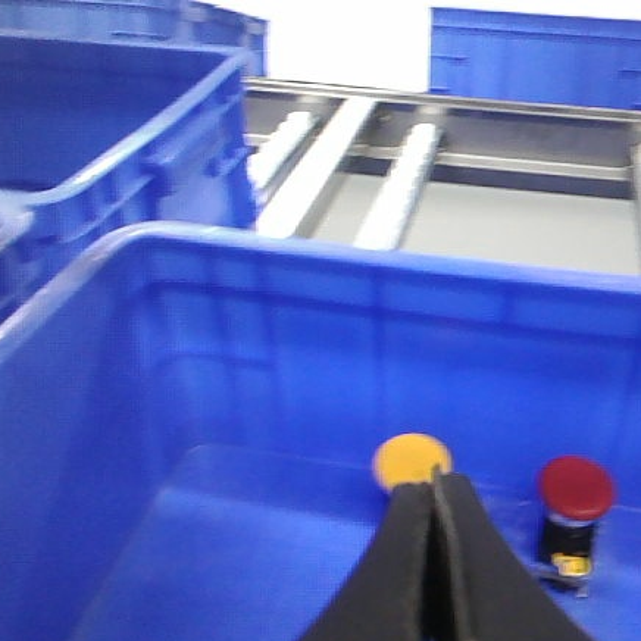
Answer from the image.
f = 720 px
Operator: Tell me the width of the red button at pixel (575, 485) in the real world.
1. 0.070 m
2. 0.036 m
Robot: 2.
Operator: If I'm looking through this camera, how far away is the red button at pixel (575, 485)?
1. 0.364 m
2. 0.193 m
Robot: 1.
